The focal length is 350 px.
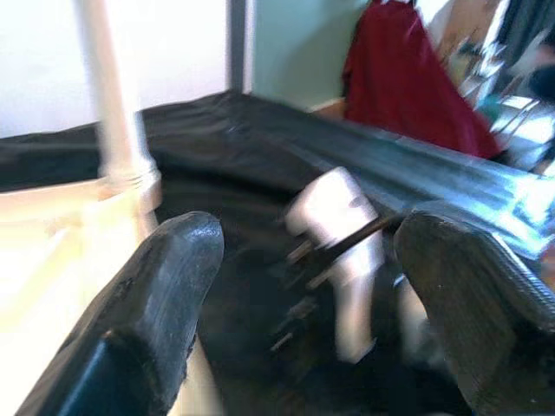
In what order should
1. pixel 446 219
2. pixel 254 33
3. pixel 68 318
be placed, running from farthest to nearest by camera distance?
pixel 254 33, pixel 68 318, pixel 446 219

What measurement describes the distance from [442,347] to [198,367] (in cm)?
20.0

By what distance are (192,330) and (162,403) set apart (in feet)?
0.054

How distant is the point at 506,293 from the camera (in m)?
0.063

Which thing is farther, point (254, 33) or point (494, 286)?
point (254, 33)

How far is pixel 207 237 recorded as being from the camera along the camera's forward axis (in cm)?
8.9

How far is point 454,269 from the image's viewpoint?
75 mm

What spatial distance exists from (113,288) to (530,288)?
0.241ft

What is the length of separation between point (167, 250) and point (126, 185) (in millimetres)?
326

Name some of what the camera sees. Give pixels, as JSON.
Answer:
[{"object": "red garment", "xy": [408, 78]}]

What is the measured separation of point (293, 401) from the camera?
9.03 inches

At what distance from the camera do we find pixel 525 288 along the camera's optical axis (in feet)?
0.202

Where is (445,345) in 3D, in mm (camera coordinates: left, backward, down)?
(-35, -78, 31)

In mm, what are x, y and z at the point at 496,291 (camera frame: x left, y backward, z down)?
(-39, -64, 16)

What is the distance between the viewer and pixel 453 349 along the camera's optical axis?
75 mm

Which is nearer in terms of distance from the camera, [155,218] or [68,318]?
[68,318]

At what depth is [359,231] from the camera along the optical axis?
234mm

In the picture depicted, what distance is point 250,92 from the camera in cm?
91.4
